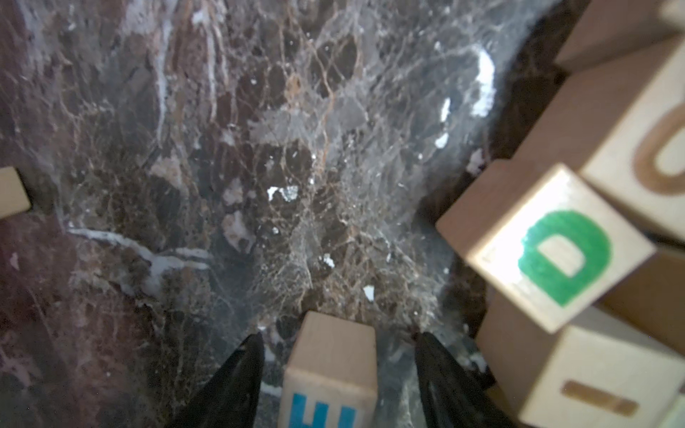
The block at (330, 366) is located 1.8 cm from the end effector's fingertips.
